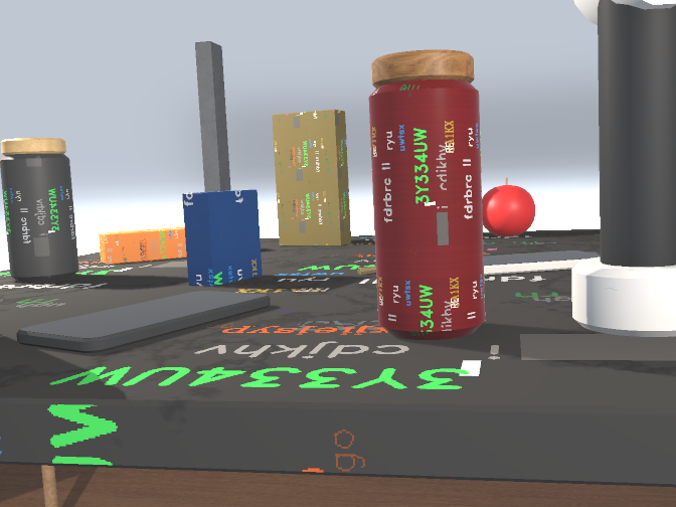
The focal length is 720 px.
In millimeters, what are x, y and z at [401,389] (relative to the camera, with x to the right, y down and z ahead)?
(27, 57, 300)

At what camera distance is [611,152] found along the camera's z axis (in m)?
0.381

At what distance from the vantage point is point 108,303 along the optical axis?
574 mm

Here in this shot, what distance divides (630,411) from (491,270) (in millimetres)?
367

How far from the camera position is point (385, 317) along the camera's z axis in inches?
15.59

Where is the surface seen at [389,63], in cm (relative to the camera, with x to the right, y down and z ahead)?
(2.7, -9.9, 37.7)

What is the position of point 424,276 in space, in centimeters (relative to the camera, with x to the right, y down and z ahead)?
(4.5, 1.2, 37.8)

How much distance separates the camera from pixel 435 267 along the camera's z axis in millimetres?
377

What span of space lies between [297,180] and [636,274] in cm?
66.4

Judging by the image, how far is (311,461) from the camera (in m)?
0.290

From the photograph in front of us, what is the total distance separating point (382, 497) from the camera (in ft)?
6.062

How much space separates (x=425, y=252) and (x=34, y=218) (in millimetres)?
488

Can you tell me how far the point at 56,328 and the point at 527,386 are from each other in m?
0.280

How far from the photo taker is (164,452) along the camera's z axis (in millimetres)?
305

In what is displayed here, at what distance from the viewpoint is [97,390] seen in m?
0.325

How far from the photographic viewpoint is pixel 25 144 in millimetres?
718
